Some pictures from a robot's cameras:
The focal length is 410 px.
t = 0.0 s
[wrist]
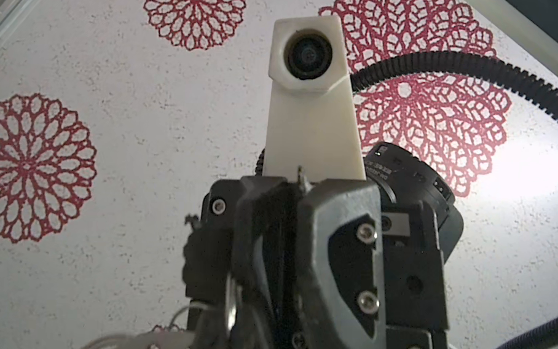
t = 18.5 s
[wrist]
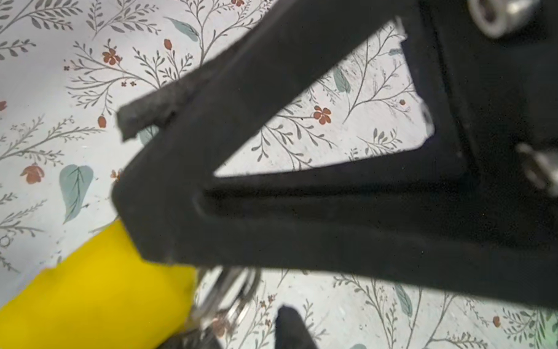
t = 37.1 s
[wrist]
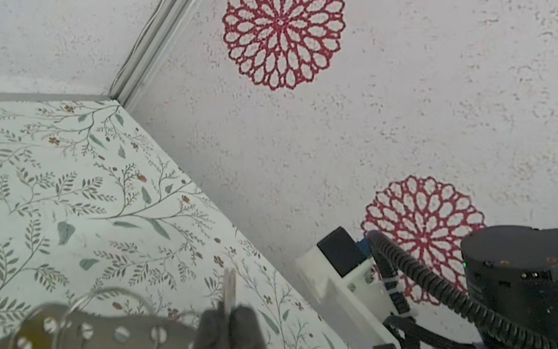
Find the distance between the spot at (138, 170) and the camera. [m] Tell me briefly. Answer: It's about 0.580 m away.
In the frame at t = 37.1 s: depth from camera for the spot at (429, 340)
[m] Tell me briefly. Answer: That's 0.316 m.
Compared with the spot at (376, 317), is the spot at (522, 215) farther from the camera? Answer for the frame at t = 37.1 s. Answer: yep
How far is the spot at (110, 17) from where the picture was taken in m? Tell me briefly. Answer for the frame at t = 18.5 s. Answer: Looks like 0.293 m.
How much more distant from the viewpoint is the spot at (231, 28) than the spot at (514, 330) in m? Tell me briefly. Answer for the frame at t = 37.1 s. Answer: Close to 0.432 m.
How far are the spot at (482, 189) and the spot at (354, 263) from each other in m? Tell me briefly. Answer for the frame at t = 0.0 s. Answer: About 0.674 m.
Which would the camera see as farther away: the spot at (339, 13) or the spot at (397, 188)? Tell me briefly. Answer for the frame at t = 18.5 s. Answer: The spot at (397, 188), it's more distant.
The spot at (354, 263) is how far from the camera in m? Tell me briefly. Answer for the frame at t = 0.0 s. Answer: The depth is 0.163 m.
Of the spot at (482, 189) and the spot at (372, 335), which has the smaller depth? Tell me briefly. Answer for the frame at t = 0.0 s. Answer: The spot at (372, 335) is nearer.
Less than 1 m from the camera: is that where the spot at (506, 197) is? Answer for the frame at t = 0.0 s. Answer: yep
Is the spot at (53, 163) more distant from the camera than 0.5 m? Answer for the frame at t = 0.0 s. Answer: yep
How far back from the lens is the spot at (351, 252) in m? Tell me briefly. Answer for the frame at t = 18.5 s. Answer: Its depth is about 0.069 m.
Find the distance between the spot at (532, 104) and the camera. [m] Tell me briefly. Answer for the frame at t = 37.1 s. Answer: It's about 0.590 m away.
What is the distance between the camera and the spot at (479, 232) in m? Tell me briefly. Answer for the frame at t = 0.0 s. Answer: 0.762 m.
